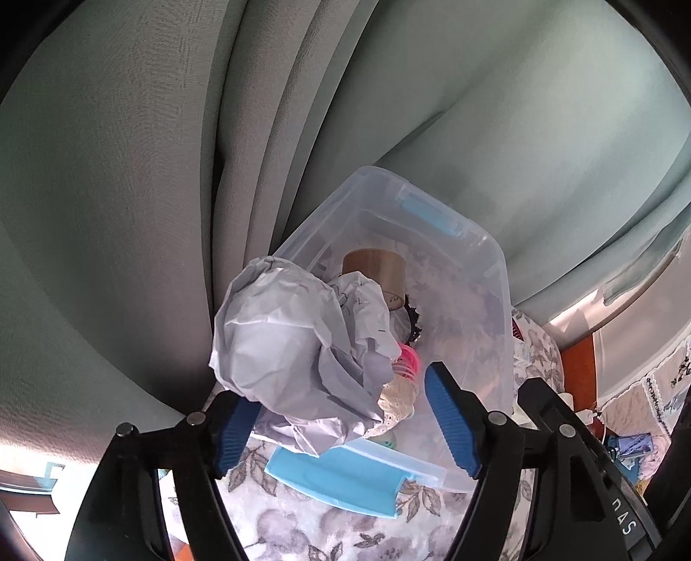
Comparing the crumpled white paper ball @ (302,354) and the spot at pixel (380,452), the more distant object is the spot at pixel (380,452).
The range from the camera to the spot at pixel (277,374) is 9.6cm.
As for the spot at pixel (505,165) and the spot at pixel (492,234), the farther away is the spot at pixel (492,234).
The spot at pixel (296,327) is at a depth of 9.9cm.
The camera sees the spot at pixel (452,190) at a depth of 37.4cm.
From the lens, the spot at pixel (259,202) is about 22.4cm away.
